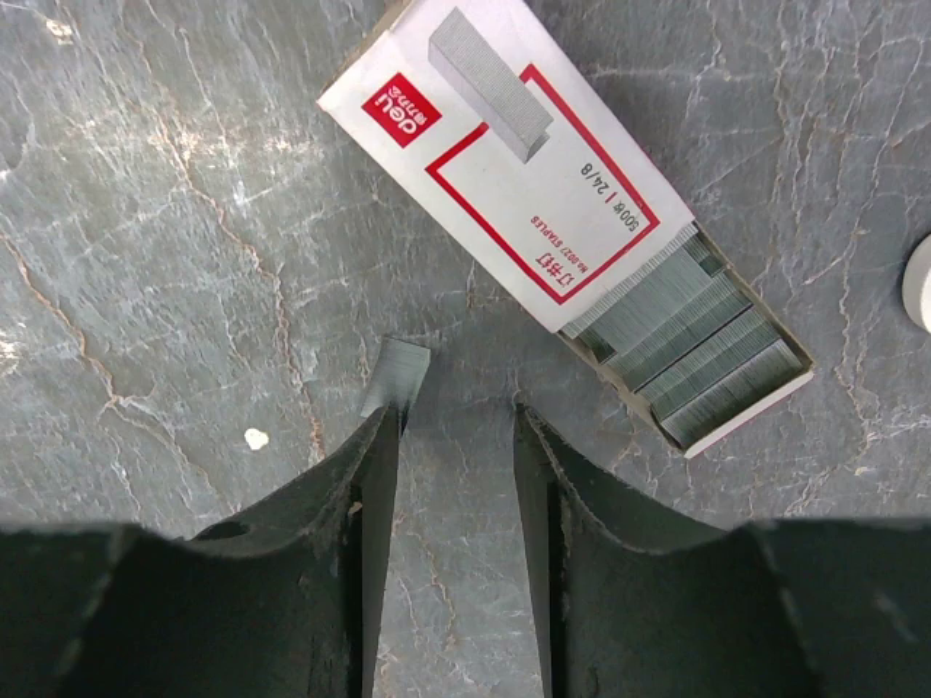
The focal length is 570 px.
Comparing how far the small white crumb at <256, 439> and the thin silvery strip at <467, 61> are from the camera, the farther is the small white crumb.
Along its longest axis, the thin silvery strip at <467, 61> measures 26 millimetres.
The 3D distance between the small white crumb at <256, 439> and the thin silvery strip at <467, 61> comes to 111 millimetres.
